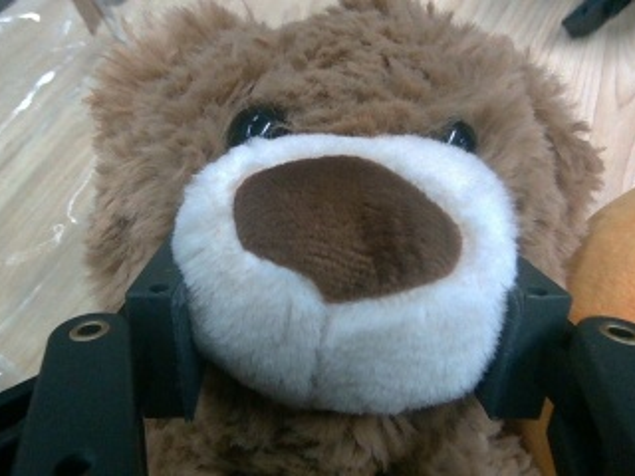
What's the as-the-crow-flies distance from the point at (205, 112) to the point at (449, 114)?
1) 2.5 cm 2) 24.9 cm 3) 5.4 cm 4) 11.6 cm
3
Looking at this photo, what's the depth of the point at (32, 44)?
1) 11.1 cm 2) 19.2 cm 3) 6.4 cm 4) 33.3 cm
4
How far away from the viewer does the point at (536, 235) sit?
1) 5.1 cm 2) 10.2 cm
2
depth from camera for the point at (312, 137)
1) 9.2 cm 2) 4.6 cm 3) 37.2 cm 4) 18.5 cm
1
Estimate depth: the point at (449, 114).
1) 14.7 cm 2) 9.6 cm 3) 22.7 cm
2
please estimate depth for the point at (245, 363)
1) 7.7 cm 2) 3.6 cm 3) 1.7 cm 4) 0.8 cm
1
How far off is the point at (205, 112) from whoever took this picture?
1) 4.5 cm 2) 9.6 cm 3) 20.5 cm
2
